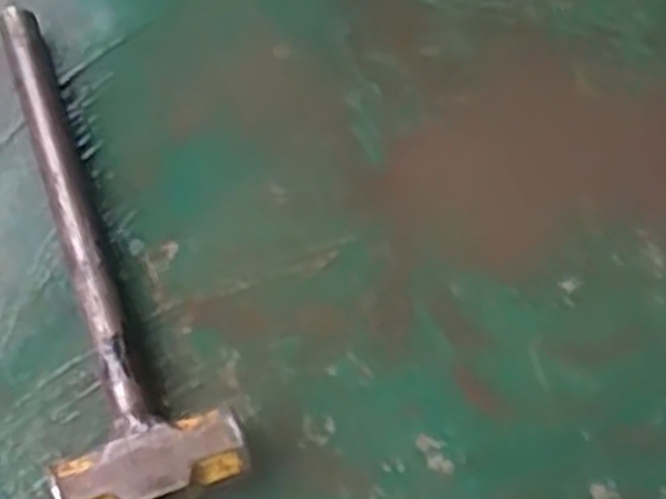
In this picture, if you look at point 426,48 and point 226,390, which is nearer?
point 226,390

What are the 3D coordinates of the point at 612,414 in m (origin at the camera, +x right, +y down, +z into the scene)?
(0.171, 0.102, 0.652)

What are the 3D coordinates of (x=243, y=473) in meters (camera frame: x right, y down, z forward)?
(-0.054, 0.135, 0.616)

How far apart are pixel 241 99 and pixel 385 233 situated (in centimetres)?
13.9

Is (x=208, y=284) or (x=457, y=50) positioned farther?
(x=457, y=50)

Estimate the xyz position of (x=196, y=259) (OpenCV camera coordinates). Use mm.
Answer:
(-89, 7, 670)

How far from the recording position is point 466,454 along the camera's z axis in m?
0.64

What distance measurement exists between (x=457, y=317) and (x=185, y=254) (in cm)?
17.9

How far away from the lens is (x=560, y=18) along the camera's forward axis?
758 millimetres

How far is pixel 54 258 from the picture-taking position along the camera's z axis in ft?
2.17

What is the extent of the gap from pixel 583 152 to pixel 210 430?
31.6 centimetres

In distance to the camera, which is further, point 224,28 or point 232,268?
point 224,28

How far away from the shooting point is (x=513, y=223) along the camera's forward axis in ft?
2.27

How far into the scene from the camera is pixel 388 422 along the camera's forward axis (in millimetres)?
636

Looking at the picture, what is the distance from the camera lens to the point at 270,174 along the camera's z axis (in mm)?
701

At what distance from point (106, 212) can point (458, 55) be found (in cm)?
26.7

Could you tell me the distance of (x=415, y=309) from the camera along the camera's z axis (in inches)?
26.20

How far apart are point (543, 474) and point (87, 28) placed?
43.0 centimetres

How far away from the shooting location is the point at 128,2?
0.74 meters

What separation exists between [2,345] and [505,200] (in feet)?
1.11

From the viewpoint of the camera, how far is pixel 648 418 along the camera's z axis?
0.65m
